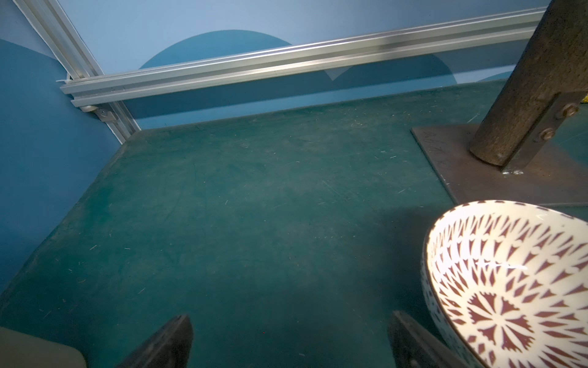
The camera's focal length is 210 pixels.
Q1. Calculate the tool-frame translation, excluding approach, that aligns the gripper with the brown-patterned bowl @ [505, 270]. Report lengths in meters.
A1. 0.163 m right, 0.027 m down

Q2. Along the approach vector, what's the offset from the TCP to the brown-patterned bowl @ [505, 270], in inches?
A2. About 2.1 in

